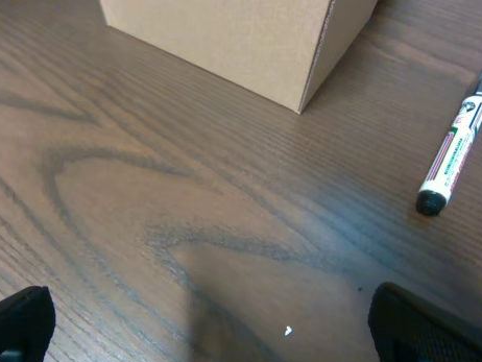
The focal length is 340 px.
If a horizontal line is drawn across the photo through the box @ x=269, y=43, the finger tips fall below it.
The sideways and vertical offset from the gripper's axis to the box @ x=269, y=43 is 3.7 cm to the right and 6.5 cm up.
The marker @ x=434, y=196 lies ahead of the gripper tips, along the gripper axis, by 10.1 cm.
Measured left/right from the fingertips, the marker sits 12.9 cm to the right.
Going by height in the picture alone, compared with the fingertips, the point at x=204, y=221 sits higher.
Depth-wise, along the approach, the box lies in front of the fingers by 15.5 cm.
